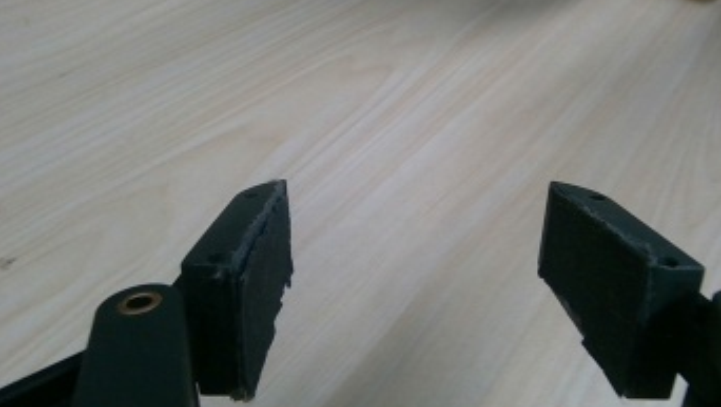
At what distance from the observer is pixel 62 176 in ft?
0.629

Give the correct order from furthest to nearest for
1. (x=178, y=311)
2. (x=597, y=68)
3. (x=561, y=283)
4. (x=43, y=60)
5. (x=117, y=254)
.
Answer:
1. (x=597, y=68)
2. (x=43, y=60)
3. (x=117, y=254)
4. (x=561, y=283)
5. (x=178, y=311)

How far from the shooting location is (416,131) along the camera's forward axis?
0.733 feet

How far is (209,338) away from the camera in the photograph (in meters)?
0.071

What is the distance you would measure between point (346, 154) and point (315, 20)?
0.106 meters

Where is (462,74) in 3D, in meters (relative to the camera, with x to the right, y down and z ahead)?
(0.058, -0.072, 0.252)

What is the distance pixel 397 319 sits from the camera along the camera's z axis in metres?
0.169

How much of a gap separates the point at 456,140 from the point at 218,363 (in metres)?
0.175

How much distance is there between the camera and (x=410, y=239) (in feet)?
0.619

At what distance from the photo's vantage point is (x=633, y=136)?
23.6cm

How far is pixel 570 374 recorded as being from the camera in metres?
0.162

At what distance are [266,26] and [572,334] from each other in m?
0.221

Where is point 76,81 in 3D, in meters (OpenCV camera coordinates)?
(-0.138, -0.060, 0.223)

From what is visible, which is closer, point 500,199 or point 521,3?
point 500,199

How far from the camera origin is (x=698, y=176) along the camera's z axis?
223mm

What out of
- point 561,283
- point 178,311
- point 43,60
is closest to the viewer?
point 178,311

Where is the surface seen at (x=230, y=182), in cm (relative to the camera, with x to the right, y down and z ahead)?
(-5.5, -0.9, 19.7)

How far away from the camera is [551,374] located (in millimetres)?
161

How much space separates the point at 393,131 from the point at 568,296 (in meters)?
0.144

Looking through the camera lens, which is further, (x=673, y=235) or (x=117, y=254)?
(x=673, y=235)

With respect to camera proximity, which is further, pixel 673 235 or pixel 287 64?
pixel 287 64

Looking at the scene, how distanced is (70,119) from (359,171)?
0.134m

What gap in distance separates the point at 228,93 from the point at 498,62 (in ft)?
0.503
